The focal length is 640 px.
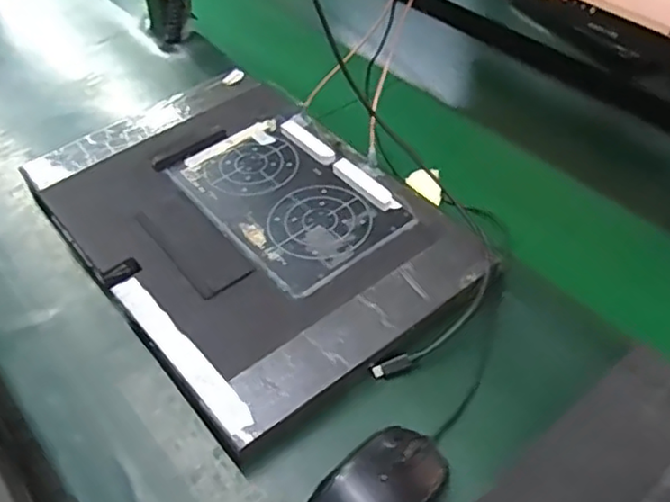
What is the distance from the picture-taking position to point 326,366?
459mm

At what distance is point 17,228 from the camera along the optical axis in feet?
1.940

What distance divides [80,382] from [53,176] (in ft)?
0.736

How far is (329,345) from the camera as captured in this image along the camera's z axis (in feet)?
1.545

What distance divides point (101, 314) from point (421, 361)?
10.33 inches

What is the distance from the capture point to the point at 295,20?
1503mm

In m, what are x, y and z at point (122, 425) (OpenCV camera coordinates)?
(-0.152, 0.125, 0.457)

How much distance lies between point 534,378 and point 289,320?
19.0cm

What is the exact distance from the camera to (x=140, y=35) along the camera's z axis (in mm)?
816

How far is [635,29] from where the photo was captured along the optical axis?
2.327 ft

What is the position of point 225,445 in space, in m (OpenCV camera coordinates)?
(-0.074, 0.131, 0.430)

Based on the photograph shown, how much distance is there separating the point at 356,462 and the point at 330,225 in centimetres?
20.8

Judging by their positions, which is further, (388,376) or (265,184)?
(265,184)

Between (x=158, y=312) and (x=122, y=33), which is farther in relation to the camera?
(x=122, y=33)

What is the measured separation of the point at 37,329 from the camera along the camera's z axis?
20.34 inches

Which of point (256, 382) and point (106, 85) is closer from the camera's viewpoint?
point (256, 382)

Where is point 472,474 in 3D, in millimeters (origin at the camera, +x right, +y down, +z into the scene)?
(93, 152, 433)

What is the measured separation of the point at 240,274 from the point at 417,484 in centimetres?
21.4

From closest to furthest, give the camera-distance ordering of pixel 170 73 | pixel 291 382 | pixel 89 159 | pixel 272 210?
1. pixel 291 382
2. pixel 272 210
3. pixel 89 159
4. pixel 170 73

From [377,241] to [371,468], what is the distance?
0.640 ft

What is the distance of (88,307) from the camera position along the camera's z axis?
1.740 ft

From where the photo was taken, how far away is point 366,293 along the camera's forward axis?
0.500 metres

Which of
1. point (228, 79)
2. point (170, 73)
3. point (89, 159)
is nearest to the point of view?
point (89, 159)
